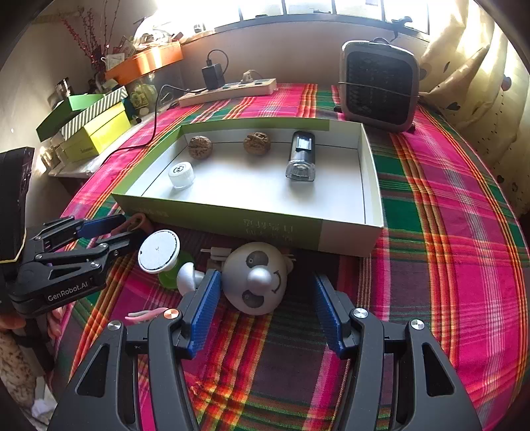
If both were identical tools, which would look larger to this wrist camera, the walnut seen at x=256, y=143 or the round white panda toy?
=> The round white panda toy.
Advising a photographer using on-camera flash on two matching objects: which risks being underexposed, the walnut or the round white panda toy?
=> The walnut.
